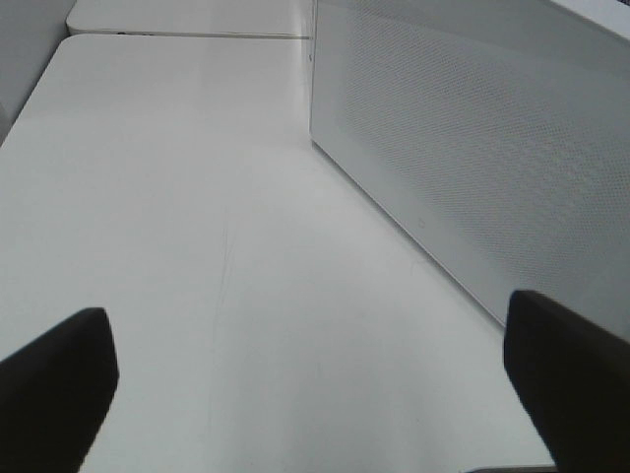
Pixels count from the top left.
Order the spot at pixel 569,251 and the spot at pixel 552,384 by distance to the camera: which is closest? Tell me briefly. The spot at pixel 552,384, I think.
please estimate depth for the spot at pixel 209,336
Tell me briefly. 390 mm from the camera.
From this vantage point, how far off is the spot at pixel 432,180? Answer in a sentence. Its depth is about 405 mm.
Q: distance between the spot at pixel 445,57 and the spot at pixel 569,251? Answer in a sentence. That's roughly 154 mm.
